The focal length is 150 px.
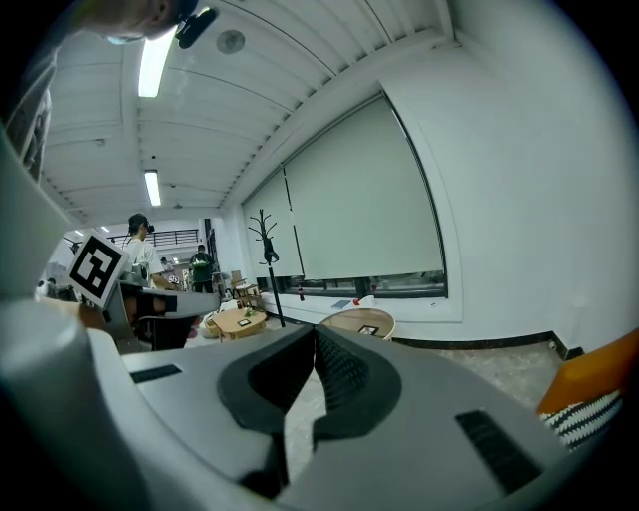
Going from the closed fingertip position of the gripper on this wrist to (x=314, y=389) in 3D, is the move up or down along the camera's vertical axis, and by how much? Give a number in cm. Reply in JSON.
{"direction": "down", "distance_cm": 104.8}

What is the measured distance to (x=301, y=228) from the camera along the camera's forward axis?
213.7cm

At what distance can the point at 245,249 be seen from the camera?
10.946ft

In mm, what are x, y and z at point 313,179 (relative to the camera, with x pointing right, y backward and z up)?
(-70, -1873, 987)

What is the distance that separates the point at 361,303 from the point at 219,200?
407.3 centimetres

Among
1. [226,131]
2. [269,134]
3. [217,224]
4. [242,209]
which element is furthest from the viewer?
[217,224]

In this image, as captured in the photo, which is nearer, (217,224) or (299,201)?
(299,201)

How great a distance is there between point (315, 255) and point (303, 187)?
0.964m

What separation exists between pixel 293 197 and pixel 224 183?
1.876m

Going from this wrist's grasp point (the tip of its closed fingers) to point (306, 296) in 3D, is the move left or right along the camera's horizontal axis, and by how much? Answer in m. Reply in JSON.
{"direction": "left", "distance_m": 0.188}

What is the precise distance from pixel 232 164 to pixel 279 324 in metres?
2.957

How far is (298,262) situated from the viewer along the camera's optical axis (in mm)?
2271

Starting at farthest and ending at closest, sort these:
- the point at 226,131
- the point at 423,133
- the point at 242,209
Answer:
the point at 242,209
the point at 226,131
the point at 423,133

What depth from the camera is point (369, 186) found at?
141.6 cm

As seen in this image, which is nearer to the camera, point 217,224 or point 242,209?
point 242,209

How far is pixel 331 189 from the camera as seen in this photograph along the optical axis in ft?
5.612

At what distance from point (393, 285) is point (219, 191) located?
12.940 feet

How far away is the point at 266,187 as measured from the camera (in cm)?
260.4

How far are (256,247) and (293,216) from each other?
1.364m

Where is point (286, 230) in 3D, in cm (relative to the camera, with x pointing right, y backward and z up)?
(-51.4, -236.4, 38.3)

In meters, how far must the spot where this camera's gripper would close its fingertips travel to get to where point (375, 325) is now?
1.320

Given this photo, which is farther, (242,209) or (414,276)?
(242,209)

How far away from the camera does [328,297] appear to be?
2.066 m

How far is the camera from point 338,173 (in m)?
1.619

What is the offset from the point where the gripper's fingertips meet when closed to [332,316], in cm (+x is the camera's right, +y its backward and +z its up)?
(14.1, -122.1, -52.3)

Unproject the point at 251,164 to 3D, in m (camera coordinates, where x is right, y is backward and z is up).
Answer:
(-1.213, -2.375, 1.626)

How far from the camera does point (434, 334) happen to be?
100.3 cm
